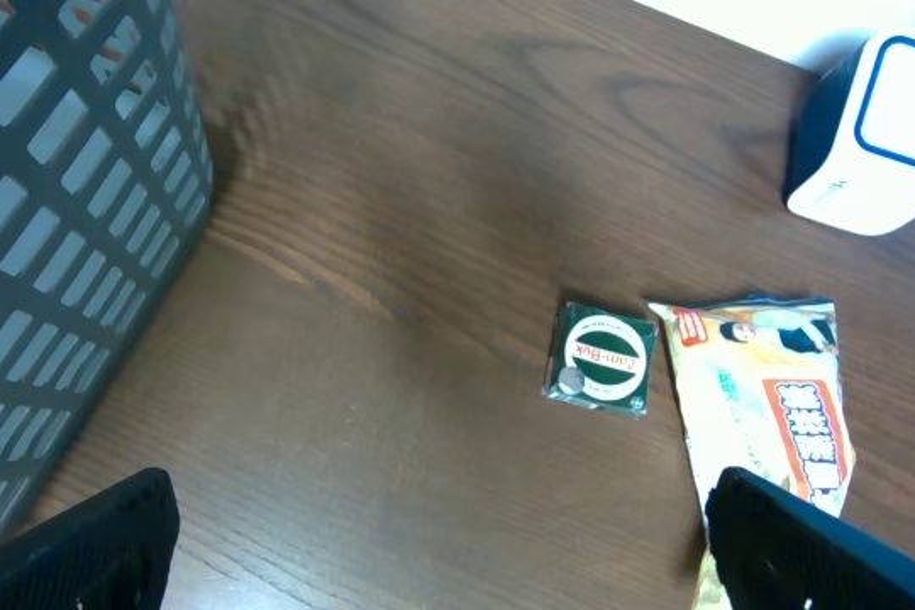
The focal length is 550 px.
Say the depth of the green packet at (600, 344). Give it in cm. 35.8
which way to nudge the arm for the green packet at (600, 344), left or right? right
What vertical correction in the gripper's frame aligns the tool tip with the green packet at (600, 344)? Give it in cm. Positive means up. -10.8
